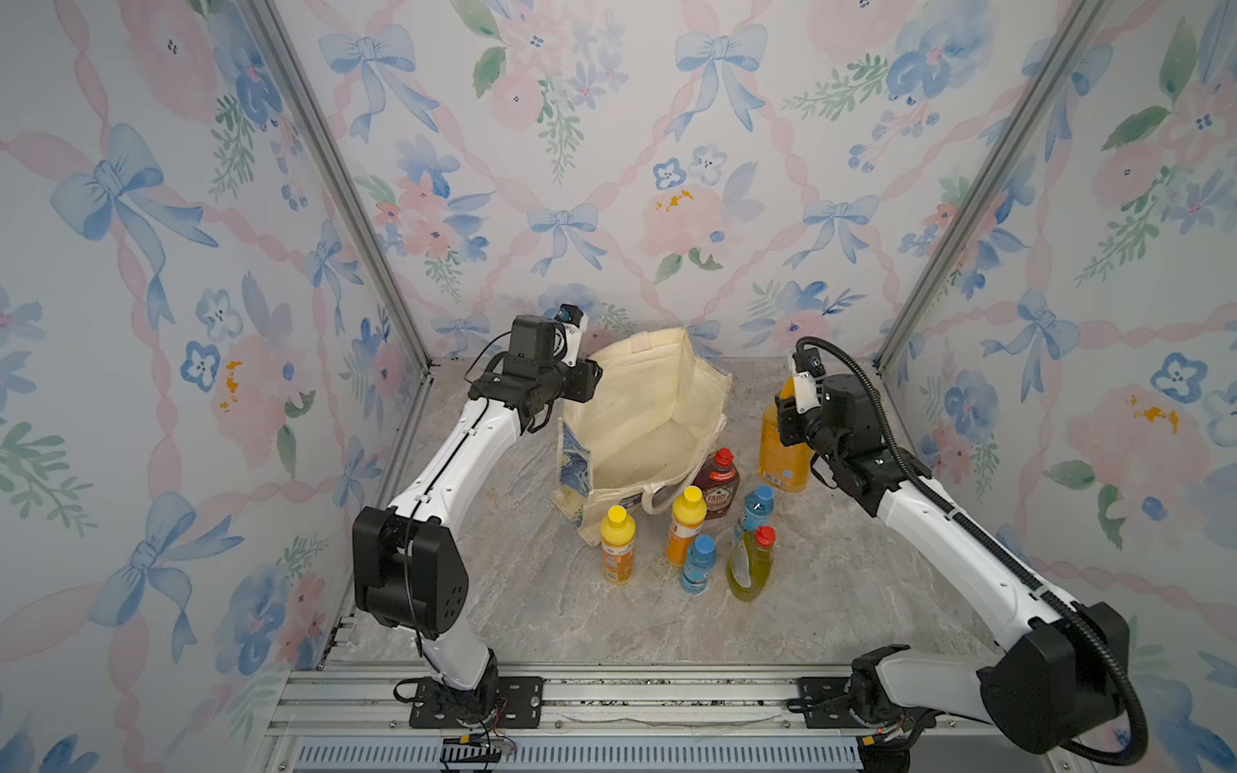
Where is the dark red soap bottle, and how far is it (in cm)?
(718, 485), 87.2 cm
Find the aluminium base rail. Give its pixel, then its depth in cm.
(599, 719), 74.9 cm
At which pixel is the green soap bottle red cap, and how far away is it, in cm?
(750, 565), 78.2 cm
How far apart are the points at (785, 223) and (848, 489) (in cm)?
63.4
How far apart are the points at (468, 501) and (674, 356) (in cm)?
52.8
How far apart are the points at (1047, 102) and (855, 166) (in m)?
0.284
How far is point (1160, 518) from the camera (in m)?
0.614
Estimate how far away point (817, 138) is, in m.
0.862
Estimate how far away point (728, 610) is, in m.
0.854
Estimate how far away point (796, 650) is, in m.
0.812
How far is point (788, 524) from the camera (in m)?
0.963
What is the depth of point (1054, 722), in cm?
40.4
